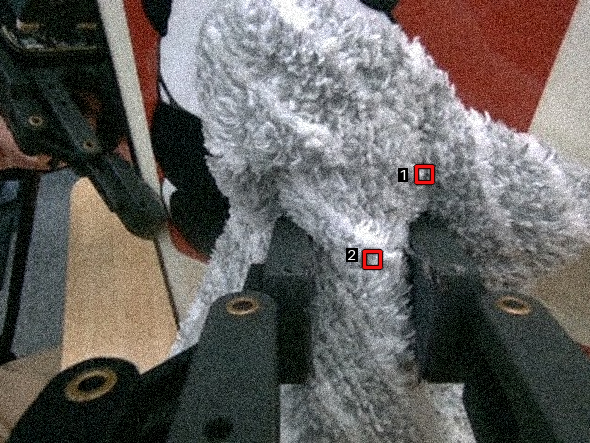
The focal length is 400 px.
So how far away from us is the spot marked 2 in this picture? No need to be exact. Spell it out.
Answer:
Three inches.
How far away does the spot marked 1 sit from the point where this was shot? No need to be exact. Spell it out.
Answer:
Three inches.
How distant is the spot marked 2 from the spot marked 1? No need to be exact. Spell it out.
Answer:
One inch.
